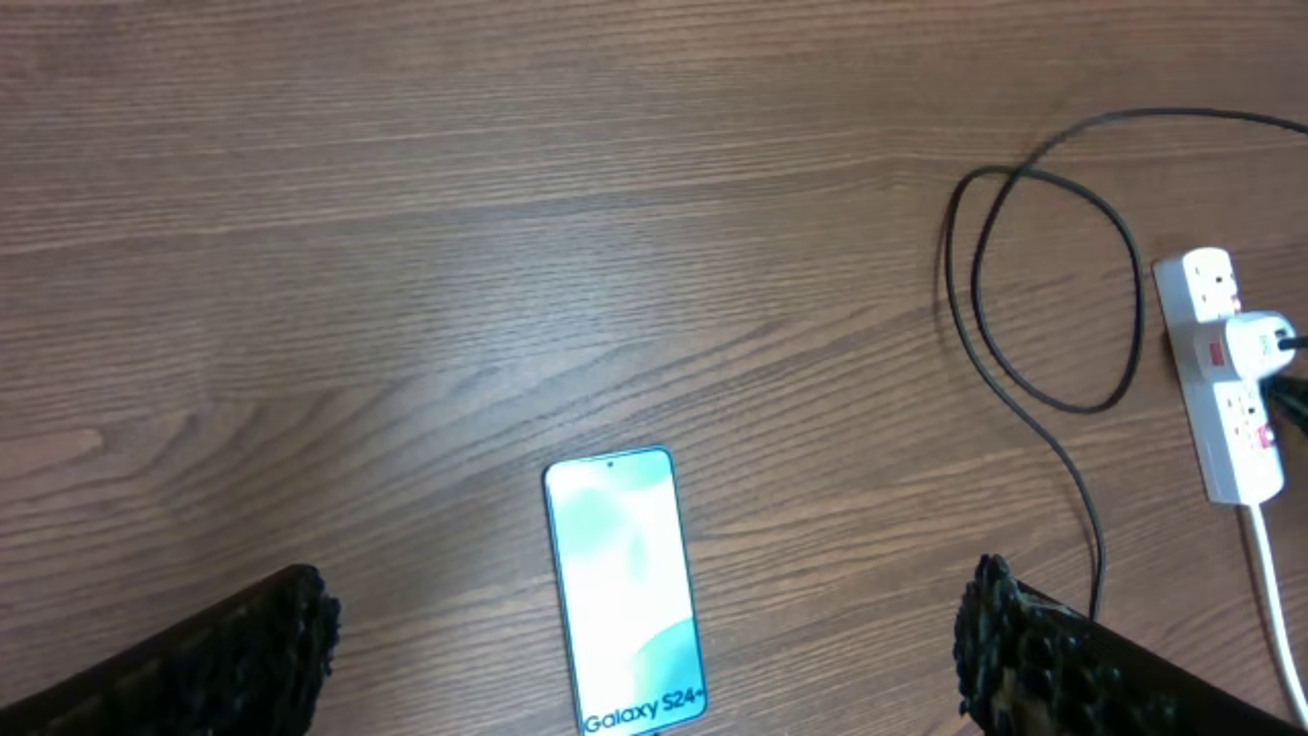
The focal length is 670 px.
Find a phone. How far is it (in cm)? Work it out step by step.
Location: (610, 493)
Opposite edges: (562, 603), (690, 584)
Size in the image = sqrt((690 - 562)^2 + (603 - 584)^2) = 129 px
Actual size: about 7.4 cm
Depth = focal length * actual size / size in the image = 670 * 7.4 / 129 = 38.4 cm
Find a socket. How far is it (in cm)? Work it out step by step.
Location: (1237, 450)
Opposite edges: (1188, 253), (1250, 503)
Size in the image = sqrt((1250 - 1188)^2 + (503 - 253)^2) = 258 px
Actual size: about 20.6 cm
Depth = focal length * actual size / size in the image = 670 * 20.6 / 258 = 53.5 cm
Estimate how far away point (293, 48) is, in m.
0.358
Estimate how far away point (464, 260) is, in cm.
37.5
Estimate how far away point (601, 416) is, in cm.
39.0
